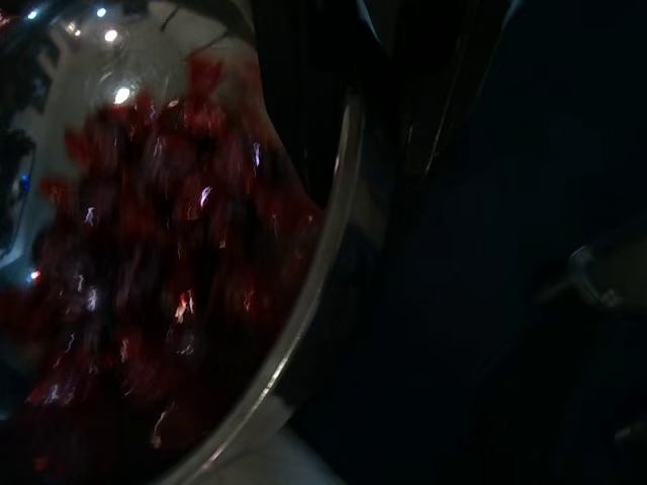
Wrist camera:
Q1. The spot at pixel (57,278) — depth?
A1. 6.7 inches

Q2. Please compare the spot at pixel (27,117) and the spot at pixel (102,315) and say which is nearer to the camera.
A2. the spot at pixel (102,315)

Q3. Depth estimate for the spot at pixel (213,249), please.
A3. 5.5 inches

